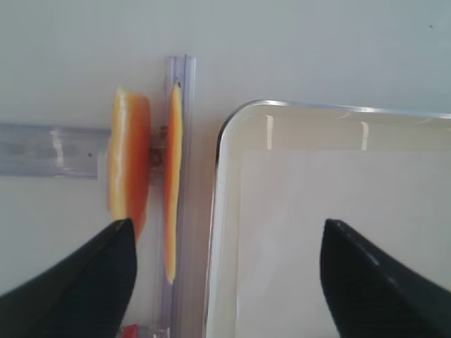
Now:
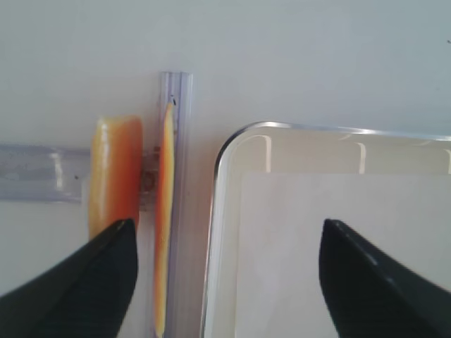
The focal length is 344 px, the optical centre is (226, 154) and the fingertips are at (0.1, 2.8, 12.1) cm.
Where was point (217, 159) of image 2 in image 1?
[218, 136]
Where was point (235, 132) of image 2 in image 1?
[234, 110]
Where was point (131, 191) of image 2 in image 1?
[142, 166]
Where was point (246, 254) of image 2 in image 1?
[247, 227]
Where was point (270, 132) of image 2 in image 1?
[271, 110]
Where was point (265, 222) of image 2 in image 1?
[265, 196]
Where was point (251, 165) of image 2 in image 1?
[252, 142]
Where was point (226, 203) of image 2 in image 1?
[228, 178]
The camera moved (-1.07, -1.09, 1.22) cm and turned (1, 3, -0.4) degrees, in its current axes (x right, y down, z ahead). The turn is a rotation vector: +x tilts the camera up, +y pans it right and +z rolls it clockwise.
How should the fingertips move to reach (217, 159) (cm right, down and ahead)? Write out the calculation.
In image 1: (218, 136)
Lens distortion: small
Without the rotation = (218, 136) rotated by (-1, -3, 0.4) degrees = (200, 142)
Shift in x = 200 - 217 = -17 px
Pixels from centre = 200 - 226 = -26 px
Depth = (focal length × move right - pixels from centre × move ahead) / shift = (344 × (-1.07) - (-26) × 1.22) / (-17) = (-368.08 - (-31.72)) / (-17) = -336.36 / (-17) = 19.8 cm
Right of the camera = (x - centre x) × depth / focal length = (217 - 226) × 19.8 / 344 = -0.5 cm
Down from the camera = (y - centre y) × depth / focal length = (159 - 154) × 19.8 / 344 = 0.3 cm
Offset = (right, down, depth) - fingertips = (-0.5, 0.3, 19.8) - (0.1, 2.8, 12.1) = (-0.6, -2.5, 7.7) cm
Between the fingers? no
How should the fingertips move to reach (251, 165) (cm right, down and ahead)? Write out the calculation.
In image 1: (252, 142)
Lens distortion: small
Without the rotation = (252, 142) rotated by (-1, -3, 0.4) degrees = (234, 148)
Shift in x = 234 - 251 = -17 px
Pixels from centre = 234 - 226 = 8 px
Depth = (focal length × move right - pixels from centre × move ahead) / shift = (344 × (-1.07) - 8 × 1.22) / (-17) = (-368.08 - 9.76) / (-17) = -377.84 / (-17) = 22.2 cm
Right of the camera = (x - centre x) × depth / focal length = (251 - 226) × 22.2 / 344 = 1.6 cm
Down from the camera = (y - centre y) × depth / focal length = (165 - 154) × 22.2 / 344 = 0.7 cm
Offset = (right, down, depth) - fingertips = (1.6, 0.7, 22.2) - (0.1, 2.8, 12.1) = (1.5, -2.1, 10.1) cm
Between the fingers? no
